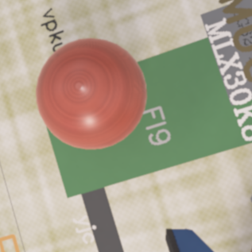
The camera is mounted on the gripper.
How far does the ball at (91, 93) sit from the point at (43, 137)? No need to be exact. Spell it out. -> Five centimetres
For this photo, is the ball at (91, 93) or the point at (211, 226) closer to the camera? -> The ball at (91, 93)
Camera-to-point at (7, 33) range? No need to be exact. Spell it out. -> Nineteen centimetres
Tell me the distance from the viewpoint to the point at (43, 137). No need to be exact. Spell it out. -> Nineteen centimetres
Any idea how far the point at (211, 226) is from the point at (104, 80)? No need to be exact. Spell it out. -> Eight centimetres
